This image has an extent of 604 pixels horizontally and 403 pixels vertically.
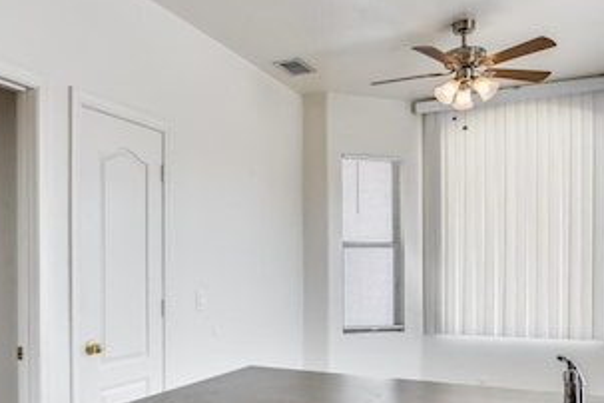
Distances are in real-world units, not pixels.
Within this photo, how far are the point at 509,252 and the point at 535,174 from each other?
2.04 feet

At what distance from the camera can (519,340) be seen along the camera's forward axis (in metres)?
4.47

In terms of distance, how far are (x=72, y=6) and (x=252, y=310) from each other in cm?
222

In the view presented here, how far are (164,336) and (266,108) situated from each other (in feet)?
6.45

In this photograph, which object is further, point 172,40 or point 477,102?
point 477,102

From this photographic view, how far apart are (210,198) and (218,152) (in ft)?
1.04

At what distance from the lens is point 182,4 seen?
3.16 m

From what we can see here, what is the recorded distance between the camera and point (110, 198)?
2700 mm

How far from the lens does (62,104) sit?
246 cm

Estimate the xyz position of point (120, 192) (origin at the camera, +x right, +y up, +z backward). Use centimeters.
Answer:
(-91, 4, -277)

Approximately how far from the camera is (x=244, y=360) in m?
3.81

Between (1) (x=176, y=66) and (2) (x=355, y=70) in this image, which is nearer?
(1) (x=176, y=66)

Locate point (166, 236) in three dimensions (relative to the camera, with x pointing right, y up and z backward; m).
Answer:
(-0.76, -0.20, -3.08)

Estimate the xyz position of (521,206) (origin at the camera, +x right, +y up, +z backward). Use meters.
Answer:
(1.68, -0.07, -4.59)

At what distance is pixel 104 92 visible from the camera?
2710 millimetres

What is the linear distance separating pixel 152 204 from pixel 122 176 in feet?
0.86

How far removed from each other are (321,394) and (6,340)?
1589 millimetres

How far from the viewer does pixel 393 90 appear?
477cm

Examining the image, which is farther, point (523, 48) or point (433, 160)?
point (433, 160)

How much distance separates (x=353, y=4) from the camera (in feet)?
10.6

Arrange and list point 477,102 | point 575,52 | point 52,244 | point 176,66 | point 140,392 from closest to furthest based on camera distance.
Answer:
1. point 52,244
2. point 140,392
3. point 176,66
4. point 575,52
5. point 477,102

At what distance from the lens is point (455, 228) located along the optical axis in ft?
15.7

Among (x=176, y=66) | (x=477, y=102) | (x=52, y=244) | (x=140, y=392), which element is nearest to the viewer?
(x=52, y=244)
